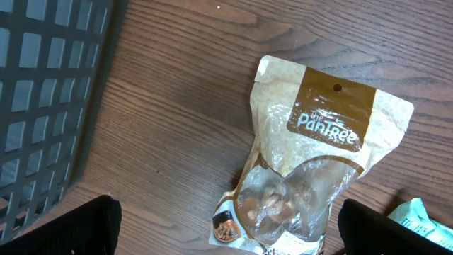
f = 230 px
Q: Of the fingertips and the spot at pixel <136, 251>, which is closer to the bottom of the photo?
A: The spot at pixel <136, 251>
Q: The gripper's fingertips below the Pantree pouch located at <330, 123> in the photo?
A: Yes
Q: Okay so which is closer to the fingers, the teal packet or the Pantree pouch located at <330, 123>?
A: Pantree pouch
